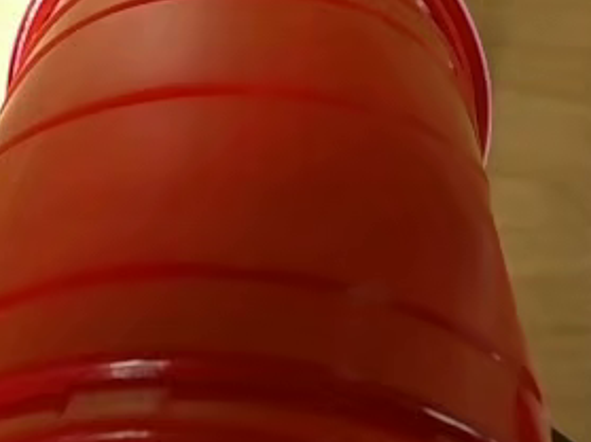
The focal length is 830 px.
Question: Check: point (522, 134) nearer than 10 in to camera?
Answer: yes

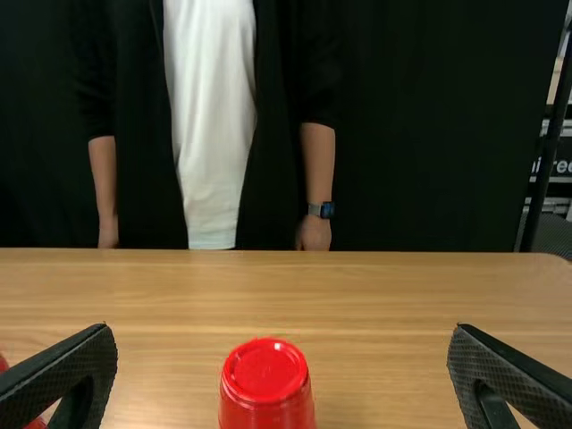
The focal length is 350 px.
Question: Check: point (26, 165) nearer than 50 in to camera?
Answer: yes

